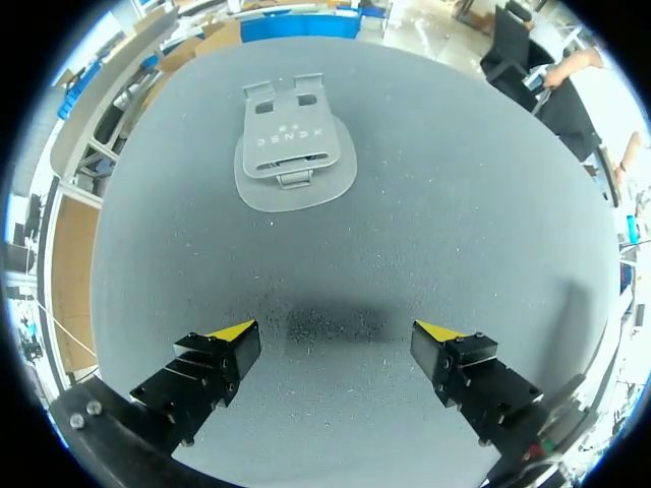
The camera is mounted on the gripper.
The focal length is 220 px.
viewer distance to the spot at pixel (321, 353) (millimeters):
121
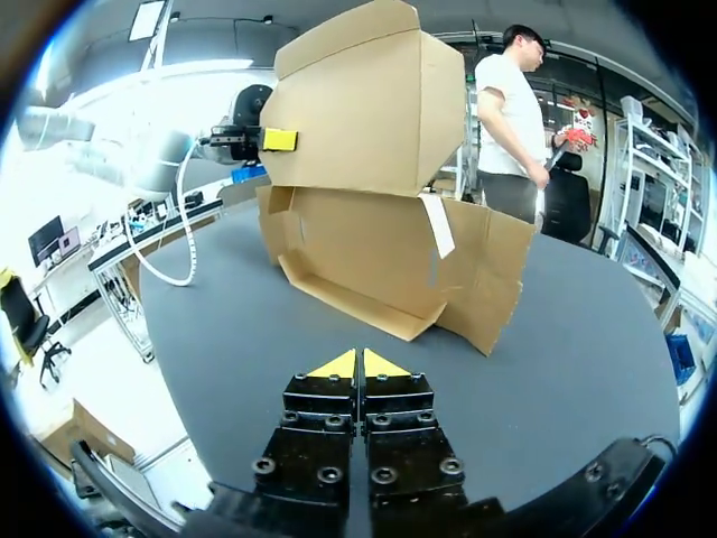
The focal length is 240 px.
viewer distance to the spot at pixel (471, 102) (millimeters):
1928
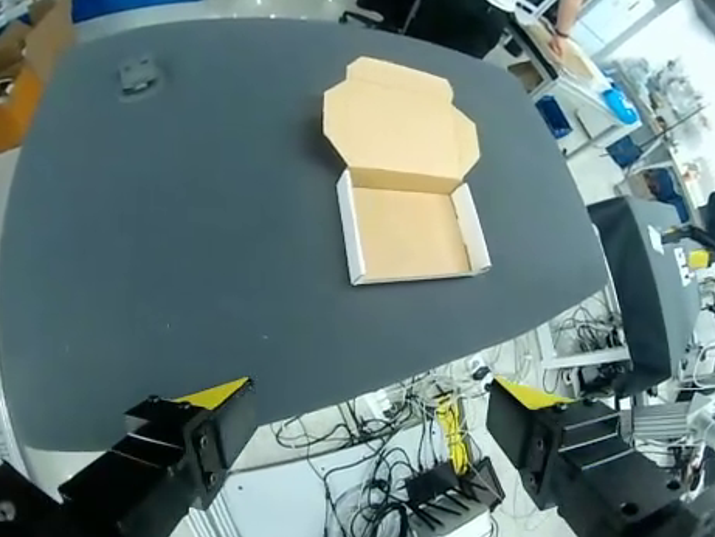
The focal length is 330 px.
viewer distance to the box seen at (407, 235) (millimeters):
457
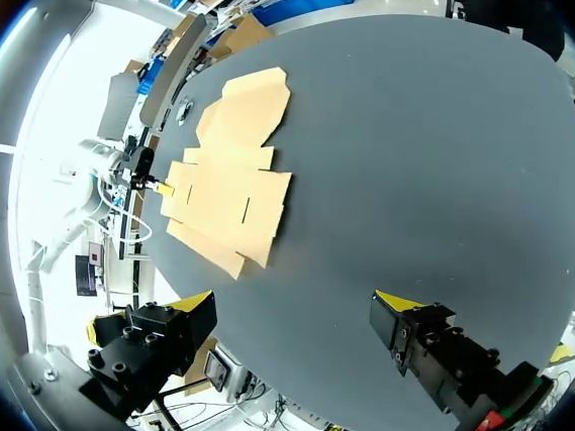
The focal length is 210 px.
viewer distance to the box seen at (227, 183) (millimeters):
382
